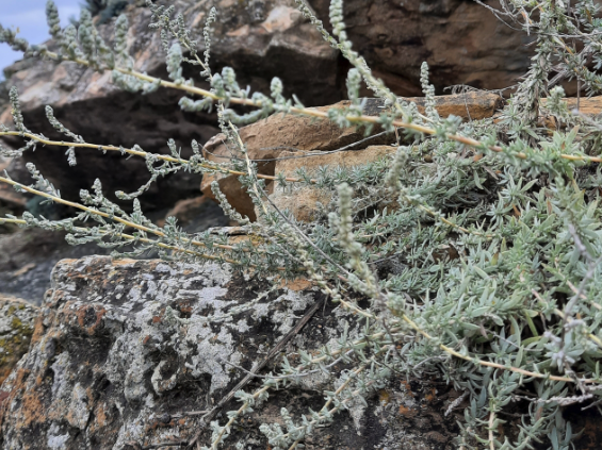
Comparing how far the rock seen at <318, 138> and the point at <75, 385> are from the camera, the farther is the rock seen at <318, 138>.
Looking through the camera, the point at <290, 299> is about 48.6 cm away.
In the real scene, the rock seen at <318, 138> and the point at <290, 299> are separated by 22.4 cm, point to point.
